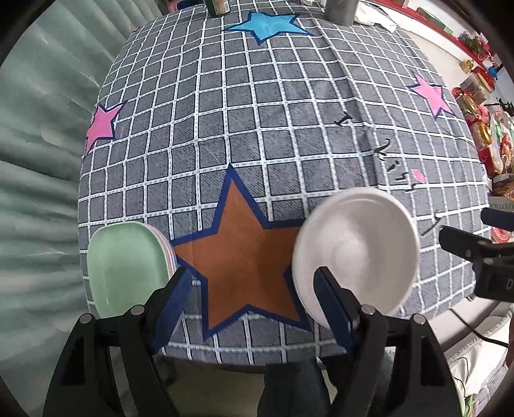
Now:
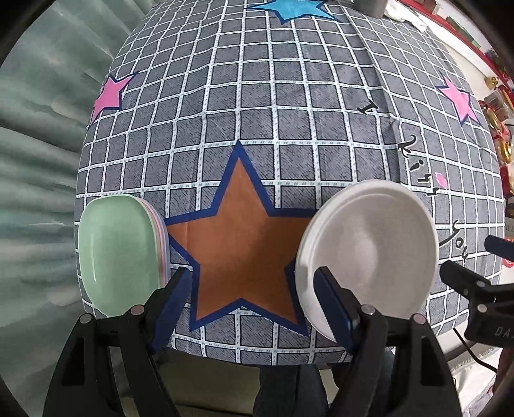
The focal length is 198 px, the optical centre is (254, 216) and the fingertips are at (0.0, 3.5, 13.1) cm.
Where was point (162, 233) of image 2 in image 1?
[170, 253]
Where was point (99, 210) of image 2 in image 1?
[107, 238]
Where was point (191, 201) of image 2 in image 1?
[193, 222]
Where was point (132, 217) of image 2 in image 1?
[140, 241]
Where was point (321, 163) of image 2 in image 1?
[305, 177]
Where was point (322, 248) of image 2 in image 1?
[314, 252]
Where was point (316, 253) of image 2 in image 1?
[309, 257]
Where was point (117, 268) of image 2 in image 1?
[129, 290]
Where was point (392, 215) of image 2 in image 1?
[374, 215]
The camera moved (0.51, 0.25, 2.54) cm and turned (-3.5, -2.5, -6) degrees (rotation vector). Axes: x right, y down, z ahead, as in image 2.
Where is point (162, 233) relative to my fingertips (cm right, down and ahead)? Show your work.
Same point in image 1: (170, 253)
Lens distortion: small
With the camera's turn undone = (170, 253) rotated by (3.5, 2.5, 6) degrees = (178, 232)
Parallax in x = 178 - 162 = 16 px
Pixels from centre = 178 - 254 = -76 px
Depth = (focal length · move right - pixels from centre · move ahead) / parallax = (198 · 0.51 - (-76) · 2.54) / 16 = (100.98 - (-193.04)) / 16 = 294.02 / 16 = 18.4 cm
Right of the camera ≈ -9.3 cm
Down from the camera ≈ 1.7 cm
From the fingertips = (right, down, depth) - fingertips = (-9.3, 1.7, 18.4) - (0.0, 3.5, 13.1) = (-9.3, -1.8, 5.3) cm
Between the fingers? no
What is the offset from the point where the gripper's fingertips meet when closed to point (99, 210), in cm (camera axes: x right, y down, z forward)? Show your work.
Same point in image 1: (107, 238)
Lens distortion: too large to triangulate
Depth ≈ 18.3 cm
Right of the camera ≈ -18.7 cm
Down from the camera ≈ -0.6 cm
From the fingertips = (right, down, depth) - fingertips = (-18.7, -0.6, 18.3) - (0.0, 3.5, 13.1) = (-18.7, -4.1, 5.2) cm
Between the fingers? no
